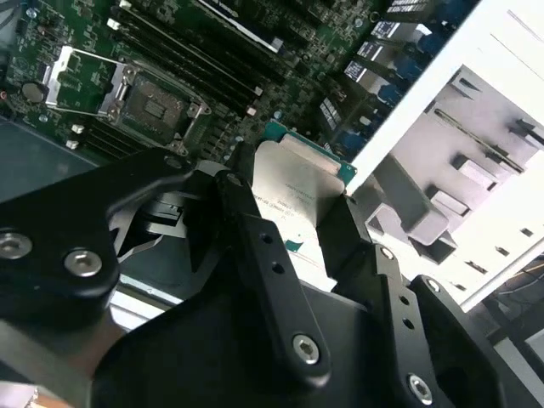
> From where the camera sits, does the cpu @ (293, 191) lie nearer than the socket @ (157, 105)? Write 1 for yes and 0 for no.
1
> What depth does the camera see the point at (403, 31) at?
12.9 inches
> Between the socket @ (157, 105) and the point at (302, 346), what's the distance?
13.5 inches
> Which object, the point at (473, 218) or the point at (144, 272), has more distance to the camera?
The point at (473, 218)
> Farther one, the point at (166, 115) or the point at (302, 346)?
The point at (166, 115)
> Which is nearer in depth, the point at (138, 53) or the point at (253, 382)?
The point at (253, 382)
